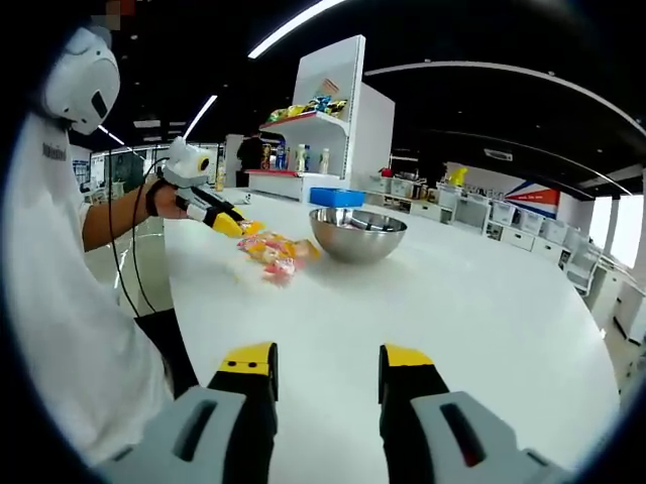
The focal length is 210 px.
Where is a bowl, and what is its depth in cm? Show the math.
Location: (352, 248)
Edges: (313, 232), (401, 240)
Size in the image = √((401 - 313)² + (240 - 232)²) = 88 px
Physical size ≈ 16.0 cm
Depth = focal length × physical size / size in the image = 210 × 16.0 / 88 = 38.2 cm
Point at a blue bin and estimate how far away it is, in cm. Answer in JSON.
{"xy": [337, 197], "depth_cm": 108.4}
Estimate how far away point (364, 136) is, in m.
2.978
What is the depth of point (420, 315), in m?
0.275
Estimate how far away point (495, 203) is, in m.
1.755
